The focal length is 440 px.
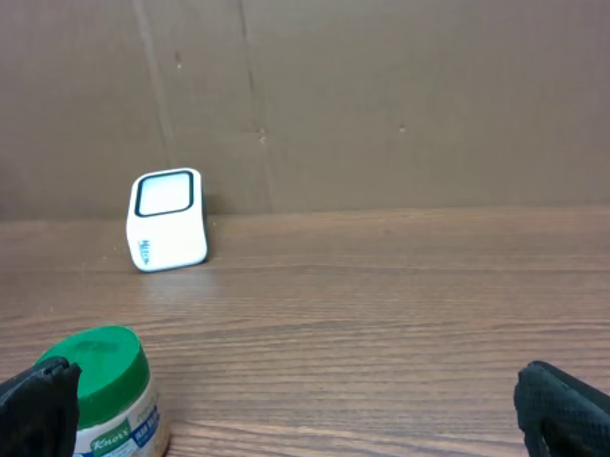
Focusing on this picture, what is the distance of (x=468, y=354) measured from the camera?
1.165ft

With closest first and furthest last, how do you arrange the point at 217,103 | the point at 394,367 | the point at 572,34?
the point at 394,367
the point at 572,34
the point at 217,103

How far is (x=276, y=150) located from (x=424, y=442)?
0.433 metres

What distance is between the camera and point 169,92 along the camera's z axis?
0.610m

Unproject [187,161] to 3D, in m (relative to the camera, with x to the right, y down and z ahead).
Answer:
(-0.175, -0.100, 0.653)

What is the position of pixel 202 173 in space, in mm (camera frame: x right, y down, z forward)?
(-154, -82, 657)

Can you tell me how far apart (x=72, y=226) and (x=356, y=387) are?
559mm

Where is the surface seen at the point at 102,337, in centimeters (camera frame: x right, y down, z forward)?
(-13.4, 7.2, 29.0)

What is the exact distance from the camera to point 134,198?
0.551 metres

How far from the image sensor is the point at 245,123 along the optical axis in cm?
61.1

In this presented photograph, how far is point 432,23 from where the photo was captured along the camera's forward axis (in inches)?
20.27

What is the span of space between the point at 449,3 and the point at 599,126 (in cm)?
24.1

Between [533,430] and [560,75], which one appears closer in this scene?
[533,430]

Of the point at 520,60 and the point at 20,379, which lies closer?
the point at 20,379

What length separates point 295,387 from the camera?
34.3 cm

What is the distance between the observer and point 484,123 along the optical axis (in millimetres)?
555

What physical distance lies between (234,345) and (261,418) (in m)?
0.089

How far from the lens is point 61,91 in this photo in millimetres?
638

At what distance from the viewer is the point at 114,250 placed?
23.54 inches

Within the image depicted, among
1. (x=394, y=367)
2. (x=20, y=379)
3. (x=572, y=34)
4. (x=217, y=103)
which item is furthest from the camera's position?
(x=217, y=103)

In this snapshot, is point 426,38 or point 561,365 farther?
point 426,38

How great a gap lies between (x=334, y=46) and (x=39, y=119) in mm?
462

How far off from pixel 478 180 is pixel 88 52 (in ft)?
1.852
